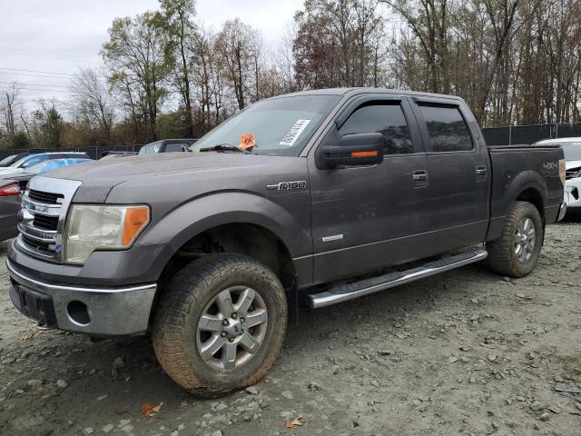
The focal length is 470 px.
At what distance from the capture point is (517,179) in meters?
4.90

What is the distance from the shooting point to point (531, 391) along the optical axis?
2.86 m

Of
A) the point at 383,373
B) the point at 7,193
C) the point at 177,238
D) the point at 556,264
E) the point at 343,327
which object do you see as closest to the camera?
the point at 177,238

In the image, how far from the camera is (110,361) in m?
3.41

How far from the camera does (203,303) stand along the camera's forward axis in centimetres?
265

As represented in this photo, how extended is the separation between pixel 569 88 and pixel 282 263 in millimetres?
31929

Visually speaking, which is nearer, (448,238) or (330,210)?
(330,210)

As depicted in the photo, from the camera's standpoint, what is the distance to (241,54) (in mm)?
42094

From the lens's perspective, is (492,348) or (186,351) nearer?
(186,351)

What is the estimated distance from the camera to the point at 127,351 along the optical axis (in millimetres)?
3547

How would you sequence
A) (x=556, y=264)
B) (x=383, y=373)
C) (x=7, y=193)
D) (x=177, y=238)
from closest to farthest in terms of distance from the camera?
(x=177, y=238) → (x=383, y=373) → (x=556, y=264) → (x=7, y=193)

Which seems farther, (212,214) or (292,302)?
(292,302)

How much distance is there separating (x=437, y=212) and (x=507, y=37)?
86.3ft

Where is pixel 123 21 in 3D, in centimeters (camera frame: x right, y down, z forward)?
(-1597, -1885, 4497)

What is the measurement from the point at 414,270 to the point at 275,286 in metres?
1.50

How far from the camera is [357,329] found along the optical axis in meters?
3.89

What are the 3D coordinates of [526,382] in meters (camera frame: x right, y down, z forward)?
(1.49, 1.04, 2.96)

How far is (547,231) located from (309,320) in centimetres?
577

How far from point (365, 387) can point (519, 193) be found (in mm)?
3168

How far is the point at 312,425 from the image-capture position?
8.43 feet

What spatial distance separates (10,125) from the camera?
2576 inches

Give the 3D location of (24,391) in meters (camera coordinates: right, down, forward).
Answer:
(-1.72, 1.11, 3.02)

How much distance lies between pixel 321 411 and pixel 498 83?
1182 inches
